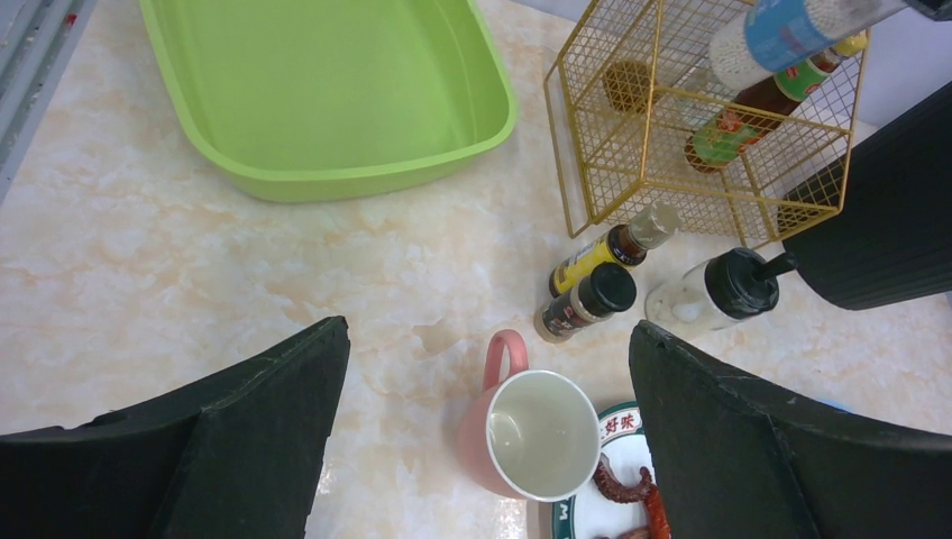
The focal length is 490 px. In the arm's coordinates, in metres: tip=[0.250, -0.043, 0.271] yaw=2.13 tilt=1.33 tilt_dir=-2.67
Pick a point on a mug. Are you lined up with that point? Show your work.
Mug: at (540, 431)
Spot straight below the gripper: (369, 434)
Error right in the image ≈ 0.124 m
Error up in the image ≈ 0.002 m
Image right, in the arm's axes = (cos(yaw), sin(yaw)) = (cos(2.13), sin(2.13)) = (-0.531, 0.848)
Image up, in the arm's axes = (-sin(yaw), cos(yaw)) = (-0.848, -0.531)
Move = error right × image right + error up × image up = 0.124 × (-0.531, 0.848) + 0.002 × (-0.848, -0.531) = (-0.068, 0.104) m
New position = tip + move = (0.250, -0.043) + (-0.068, 0.104) = (0.182, 0.061) m
Distance to move = √((-0.068)² + 0.104²) = 0.124 m
Lined up (within 0.02 m)? 0.124 ≥ 0.02, so no
